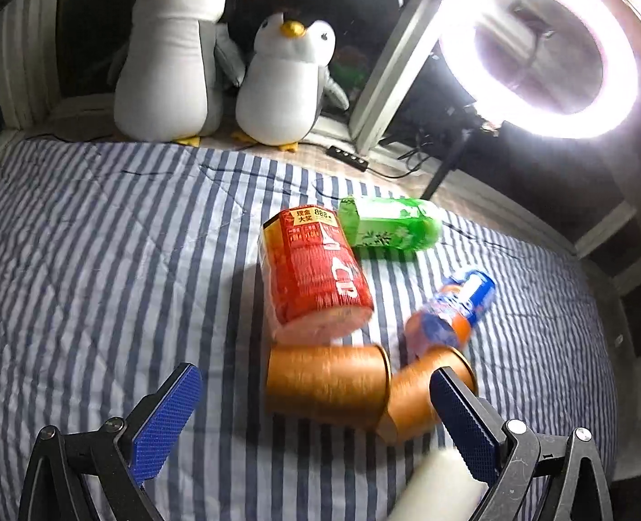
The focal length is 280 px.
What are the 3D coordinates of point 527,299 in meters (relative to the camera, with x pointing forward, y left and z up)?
(0.415, -0.391, -0.063)

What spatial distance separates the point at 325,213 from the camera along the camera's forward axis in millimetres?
239

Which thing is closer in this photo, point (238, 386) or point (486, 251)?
point (238, 386)

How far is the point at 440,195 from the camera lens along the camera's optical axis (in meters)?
0.492

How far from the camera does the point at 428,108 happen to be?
41.9 cm

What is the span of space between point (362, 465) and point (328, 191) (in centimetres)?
33.1

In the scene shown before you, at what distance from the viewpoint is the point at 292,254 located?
0.696 ft

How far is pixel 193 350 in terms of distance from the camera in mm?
216

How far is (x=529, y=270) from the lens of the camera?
463 mm

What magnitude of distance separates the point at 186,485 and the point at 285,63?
1.523 ft

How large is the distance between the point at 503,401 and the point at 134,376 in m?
0.435

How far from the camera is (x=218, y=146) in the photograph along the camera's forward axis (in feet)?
1.247

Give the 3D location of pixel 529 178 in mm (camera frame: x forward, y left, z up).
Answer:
(555, -544, 228)

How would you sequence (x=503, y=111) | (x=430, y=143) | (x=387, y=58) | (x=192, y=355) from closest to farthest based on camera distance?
(x=192, y=355) < (x=503, y=111) < (x=387, y=58) < (x=430, y=143)

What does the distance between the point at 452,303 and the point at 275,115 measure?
332mm

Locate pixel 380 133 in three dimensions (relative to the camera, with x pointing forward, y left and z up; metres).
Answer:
(0.472, -0.110, 0.238)

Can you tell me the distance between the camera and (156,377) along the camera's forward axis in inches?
7.55

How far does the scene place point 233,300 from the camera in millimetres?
254

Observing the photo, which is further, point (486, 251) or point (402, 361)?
point (486, 251)

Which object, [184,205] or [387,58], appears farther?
[387,58]

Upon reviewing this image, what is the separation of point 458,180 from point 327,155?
1.025ft

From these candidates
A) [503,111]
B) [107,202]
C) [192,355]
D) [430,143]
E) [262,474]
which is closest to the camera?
[262,474]

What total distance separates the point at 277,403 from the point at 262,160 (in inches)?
11.99
